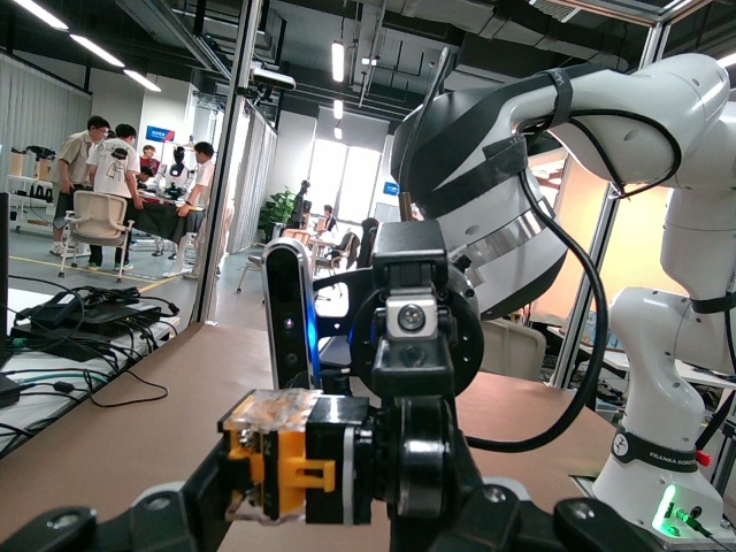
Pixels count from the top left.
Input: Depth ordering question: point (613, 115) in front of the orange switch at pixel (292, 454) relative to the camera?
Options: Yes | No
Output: No
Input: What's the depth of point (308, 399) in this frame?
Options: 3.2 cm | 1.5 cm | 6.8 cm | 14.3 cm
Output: 14.3 cm
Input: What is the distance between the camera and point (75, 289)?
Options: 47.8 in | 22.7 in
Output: 47.8 in
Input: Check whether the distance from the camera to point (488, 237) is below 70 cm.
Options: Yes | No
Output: Yes
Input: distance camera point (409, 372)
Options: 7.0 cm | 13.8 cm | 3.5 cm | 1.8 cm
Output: 13.8 cm
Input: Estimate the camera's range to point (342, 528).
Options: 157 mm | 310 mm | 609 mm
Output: 609 mm
